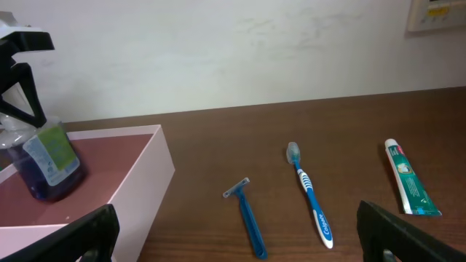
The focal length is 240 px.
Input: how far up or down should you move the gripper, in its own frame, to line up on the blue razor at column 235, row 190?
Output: 153 millimeters down
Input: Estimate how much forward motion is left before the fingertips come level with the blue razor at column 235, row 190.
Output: roughly 207 millimeters
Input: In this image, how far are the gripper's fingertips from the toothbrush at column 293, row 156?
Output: roughly 307 millimeters
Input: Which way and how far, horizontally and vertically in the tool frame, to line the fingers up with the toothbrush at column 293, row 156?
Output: 100 millimeters to the right, then 127 millimeters down
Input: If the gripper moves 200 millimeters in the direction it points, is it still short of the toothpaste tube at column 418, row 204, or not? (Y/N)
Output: N
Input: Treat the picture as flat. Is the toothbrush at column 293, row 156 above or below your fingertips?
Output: above
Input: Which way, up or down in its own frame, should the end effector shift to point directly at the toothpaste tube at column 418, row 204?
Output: down
